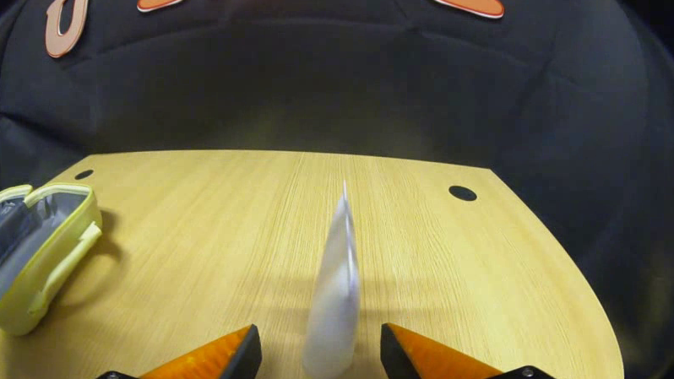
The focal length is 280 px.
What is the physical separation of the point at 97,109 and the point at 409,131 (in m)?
0.730

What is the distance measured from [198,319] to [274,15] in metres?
0.505

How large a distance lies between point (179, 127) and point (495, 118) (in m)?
0.680

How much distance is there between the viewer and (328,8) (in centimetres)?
36.3

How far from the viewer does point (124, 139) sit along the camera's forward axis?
512mm

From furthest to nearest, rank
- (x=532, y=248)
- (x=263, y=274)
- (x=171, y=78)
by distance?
(x=171, y=78), (x=532, y=248), (x=263, y=274)

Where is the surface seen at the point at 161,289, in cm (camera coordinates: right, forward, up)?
(-17.8, 21.7, -11.3)

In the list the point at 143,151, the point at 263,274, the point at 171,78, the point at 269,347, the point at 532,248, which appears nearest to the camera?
the point at 269,347

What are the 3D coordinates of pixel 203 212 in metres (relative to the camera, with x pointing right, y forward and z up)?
(-0.191, 0.355, -0.034)

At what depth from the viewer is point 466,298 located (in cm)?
24.4

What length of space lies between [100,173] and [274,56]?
1.549 feet

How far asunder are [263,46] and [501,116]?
0.493 metres

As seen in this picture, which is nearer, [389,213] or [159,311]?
[159,311]

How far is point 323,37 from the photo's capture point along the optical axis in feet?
1.317

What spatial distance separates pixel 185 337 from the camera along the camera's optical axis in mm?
173

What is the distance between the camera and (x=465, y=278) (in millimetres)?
272

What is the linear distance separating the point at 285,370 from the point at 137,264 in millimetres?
216

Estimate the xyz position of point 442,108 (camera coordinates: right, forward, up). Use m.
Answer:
(0.210, 0.492, 0.185)

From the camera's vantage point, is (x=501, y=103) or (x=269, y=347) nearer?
(x=269, y=347)

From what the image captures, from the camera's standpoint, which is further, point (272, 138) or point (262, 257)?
point (272, 138)

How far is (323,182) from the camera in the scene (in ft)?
1.496

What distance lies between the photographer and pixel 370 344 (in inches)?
7.63

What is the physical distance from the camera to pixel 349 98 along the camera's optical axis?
48.5 centimetres
